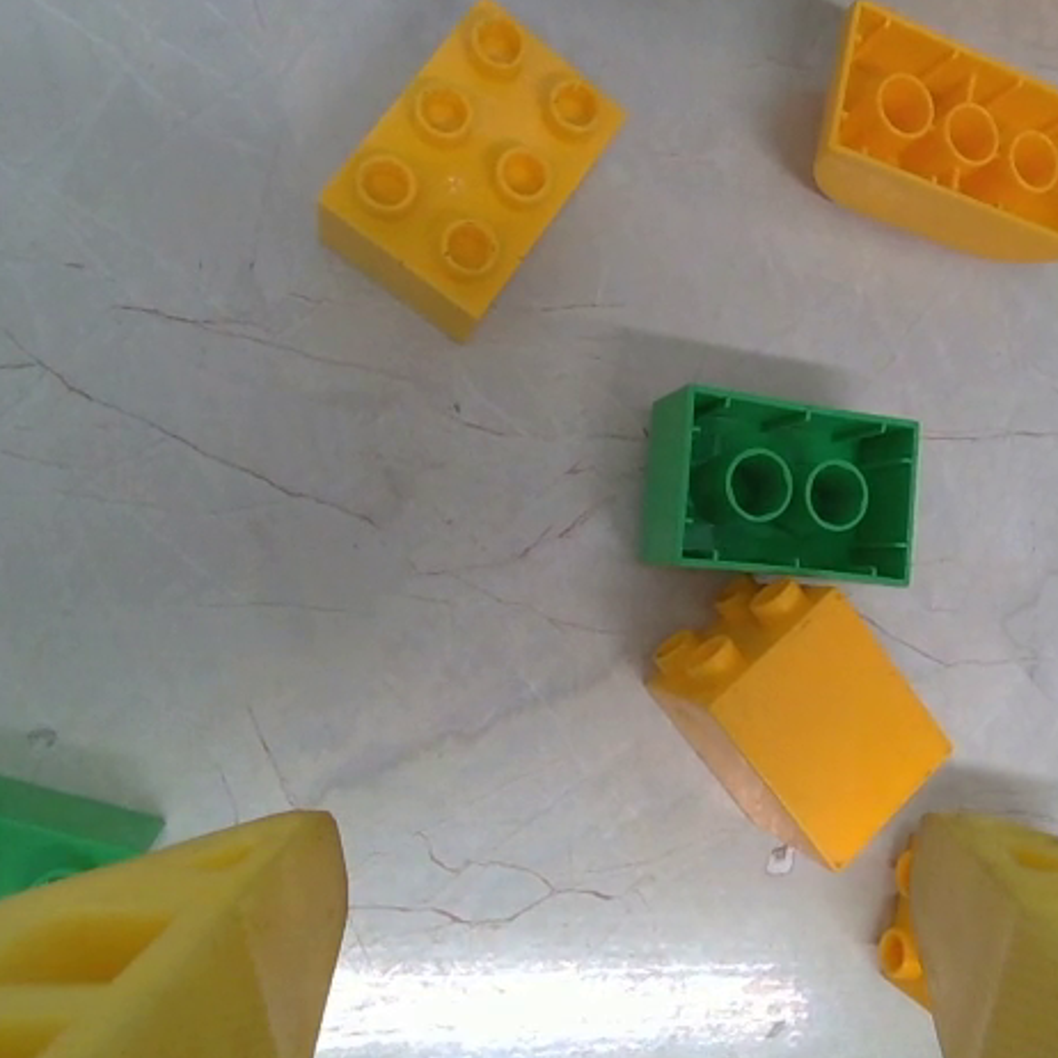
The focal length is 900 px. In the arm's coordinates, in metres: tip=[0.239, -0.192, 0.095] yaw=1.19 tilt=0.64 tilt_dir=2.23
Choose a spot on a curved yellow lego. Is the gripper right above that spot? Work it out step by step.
Curved yellow lego: pixel (960, 131)
Going straight down, the gripper lands at: (478, 749)
Gap right in the picture ≈ 0.093 m
Gap up in the picture ≈ 0.123 m
Picture right, in the arm's axes = (cos(yaw), sin(yaw)) = (cos(1.19), sin(1.19)) = (0.372, 0.928)
Picture up, in the arm's axes = (-sin(yaw), cos(yaw)) = (-0.928, 0.372)
Move = gap right × picture right + gap up × picture up = 0.093 × (0.372, 0.928) + 0.123 × (-0.928, 0.372) = (-0.080, 0.132) m
Target = tip + move = (0.239, -0.192) + (-0.080, 0.132) = (0.159, -0.060) m
Distance to move = √((-0.080)² + 0.132²) = 0.154 m
Lined up (within 0.02 m)? 0.154 ≥ 0.02, so no
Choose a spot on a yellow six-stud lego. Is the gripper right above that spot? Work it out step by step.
Yellow six-stud lego: pixel (470, 163)
Going straight down, the gripper lands at: (478, 749)
Gap right in the picture ≈ -0.008 m
Gap up in the picture ≈ 0.100 m
Picture right, in the arm's axes = (cos(yaw), sin(yaw)) = (cos(1.19), sin(1.19)) = (0.372, 0.928)
Picture up, in the arm's axes = (-sin(yaw), cos(yaw)) = (-0.928, 0.372)
Move = gap right × picture right + gap up × picture up = -0.008 × (0.372, 0.928) + 0.100 × (-0.928, 0.372) = (-0.096, 0.030) m
Target = tip + move = (0.239, -0.192) + (-0.096, 0.030) = (0.143, -0.162) m
Distance to move = √((-0.096)² + 0.030²) = 0.101 m
Lined up (within 0.02 m)? 0.101 ≥ 0.02, so no
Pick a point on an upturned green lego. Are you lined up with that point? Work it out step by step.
Upturned green lego: pixel (784, 486)
Going straight down, the gripper lands at: (478, 749)
Gap right in the picture ≈ 0.050 m
Gap up in the picture ≈ 0.048 m
Picture right, in the arm's axes = (cos(yaw), sin(yaw)) = (cos(1.19), sin(1.19)) = (0.372, 0.928)
Picture up, in the arm's axes = (-sin(yaw), cos(yaw)) = (-0.928, 0.372)
Move = gap right × picture right + gap up × picture up = 0.050 × (0.372, 0.928) + 0.048 × (-0.928, 0.372) = (-0.026, 0.064) m
Target = tip + move = (0.239, -0.192) + (-0.026, 0.064) = (0.213, -0.128) m
Distance to move = √((-0.026)² + 0.064²) = 0.069 m
Lined up (within 0.02 m)? 0.069 ≥ 0.02, so no
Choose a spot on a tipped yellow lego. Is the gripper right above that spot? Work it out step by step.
Tipped yellow lego: pixel (800, 713)
Going straight down, the gripper lands at: (478, 749)
Gap right in the picture ≈ 0.047 m
Gap up in the picture ≈ 0.008 m
Picture right, in the arm's axes = (cos(yaw), sin(yaw)) = (cos(1.19), sin(1.19)) = (0.372, 0.928)
Picture up, in the arm's axes = (-sin(yaw), cos(yaw)) = (-0.928, 0.372)
Move = gap right × picture right + gap up × picture up = 0.047 × (0.372, 0.928) + 0.008 × (-0.928, 0.372) = (0.010, 0.047) m
Target = tip + move = (0.239, -0.192) + (0.010, 0.047) = (0.249, -0.145) m
Distance to move = √(0.010² + 0.047²) = 0.048 m
Lined up (within 0.02 m)? 0.048 ≥ 0.02, so no
